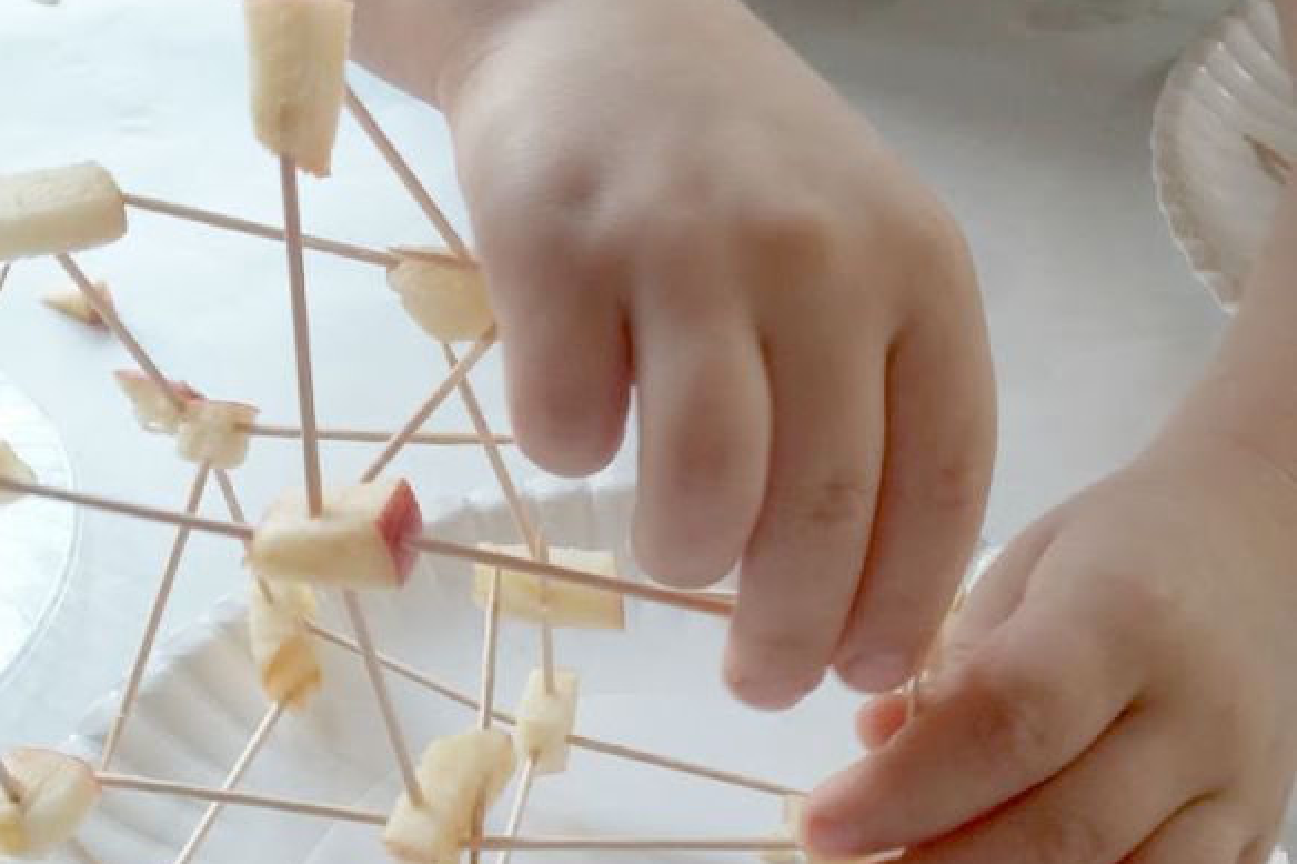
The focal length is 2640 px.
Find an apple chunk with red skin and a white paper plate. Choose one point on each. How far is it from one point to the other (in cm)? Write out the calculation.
Apple chunk with red skin: at (340, 536), depth ≈ 35.9 cm
White paper plate: at (1227, 143), depth ≈ 58.6 cm
Difference across the image ≈ 19.7 cm
Depth difference = 58.6 - 35.9 = 22.7 cm
Total distance = √(difference across the image² + depth difference²) = √(19.7² + 22.7²) = 30.1 cm
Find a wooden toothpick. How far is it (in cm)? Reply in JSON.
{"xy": [298, 323], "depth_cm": 34.6}
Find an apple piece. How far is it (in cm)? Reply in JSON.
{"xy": [296, 74], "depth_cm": 34.7}
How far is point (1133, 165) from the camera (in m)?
0.609
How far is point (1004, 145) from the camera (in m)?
0.615
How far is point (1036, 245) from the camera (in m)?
0.587
